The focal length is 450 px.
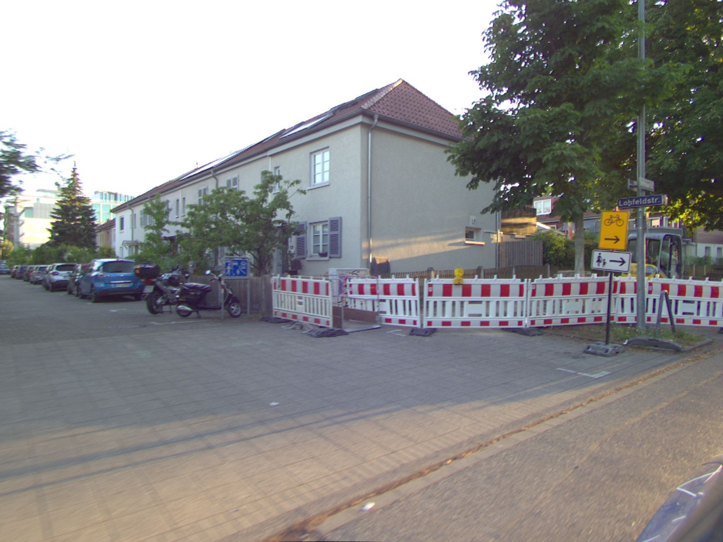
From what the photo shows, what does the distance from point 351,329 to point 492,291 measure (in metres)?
2.97

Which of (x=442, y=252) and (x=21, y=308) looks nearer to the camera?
(x=21, y=308)

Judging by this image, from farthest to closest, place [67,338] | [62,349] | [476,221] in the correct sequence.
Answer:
[476,221] → [67,338] → [62,349]

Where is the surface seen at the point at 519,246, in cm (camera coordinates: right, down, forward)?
(674, -102, 1971)

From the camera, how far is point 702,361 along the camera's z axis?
7392mm

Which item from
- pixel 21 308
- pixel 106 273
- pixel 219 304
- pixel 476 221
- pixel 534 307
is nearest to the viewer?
pixel 219 304

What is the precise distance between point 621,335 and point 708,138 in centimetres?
1214

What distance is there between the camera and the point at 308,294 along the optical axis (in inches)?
378

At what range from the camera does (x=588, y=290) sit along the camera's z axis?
9746 millimetres

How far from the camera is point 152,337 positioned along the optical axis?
8.05 metres

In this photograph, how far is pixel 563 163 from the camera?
316 inches

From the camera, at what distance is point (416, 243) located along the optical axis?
16652mm

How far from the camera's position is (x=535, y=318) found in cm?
955

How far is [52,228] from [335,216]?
1976 inches

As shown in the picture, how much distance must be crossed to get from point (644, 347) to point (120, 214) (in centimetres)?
3981

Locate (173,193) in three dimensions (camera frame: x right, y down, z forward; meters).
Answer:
(-12.02, -4.78, 27.91)

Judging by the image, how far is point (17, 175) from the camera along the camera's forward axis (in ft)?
25.8

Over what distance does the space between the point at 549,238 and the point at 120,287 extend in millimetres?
17154

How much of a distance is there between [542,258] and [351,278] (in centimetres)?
1077

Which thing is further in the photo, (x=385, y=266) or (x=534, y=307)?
(x=385, y=266)

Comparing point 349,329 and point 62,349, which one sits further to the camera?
point 349,329

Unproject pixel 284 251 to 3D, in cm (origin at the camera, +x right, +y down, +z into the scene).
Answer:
(-294, -70, 1696)

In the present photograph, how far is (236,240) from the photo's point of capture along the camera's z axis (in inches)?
520
